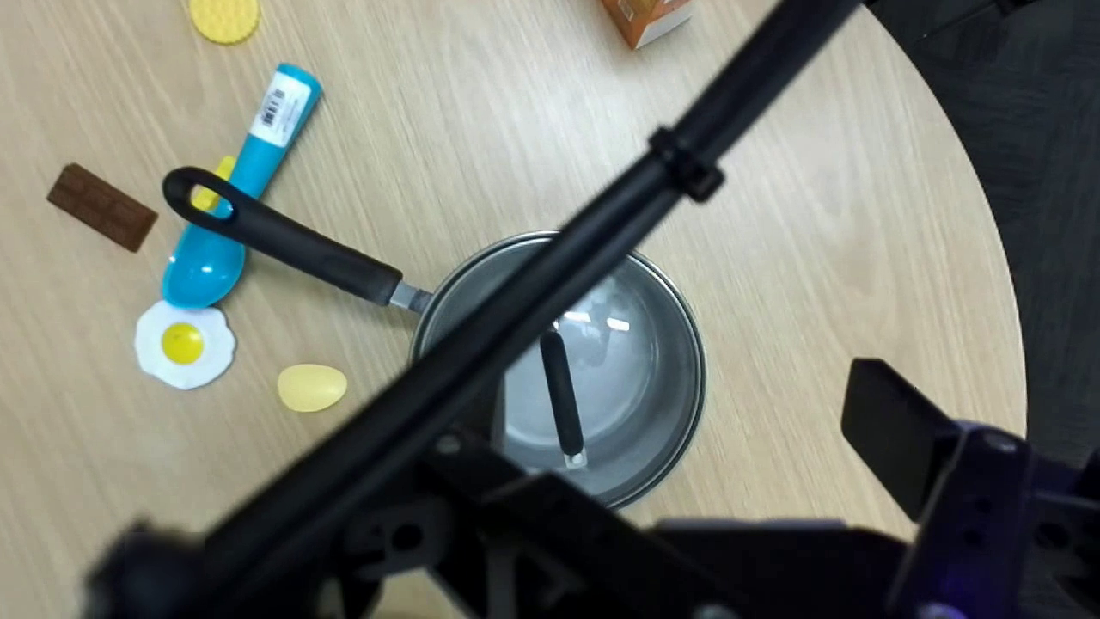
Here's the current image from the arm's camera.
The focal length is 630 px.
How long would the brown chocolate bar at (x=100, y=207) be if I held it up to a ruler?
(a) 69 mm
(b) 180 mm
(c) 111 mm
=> a
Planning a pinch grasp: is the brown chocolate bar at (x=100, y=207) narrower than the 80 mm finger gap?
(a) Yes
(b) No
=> a
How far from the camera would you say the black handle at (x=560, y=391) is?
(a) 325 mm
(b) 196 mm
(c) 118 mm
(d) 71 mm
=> a
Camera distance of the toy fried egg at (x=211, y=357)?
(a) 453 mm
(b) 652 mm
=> a
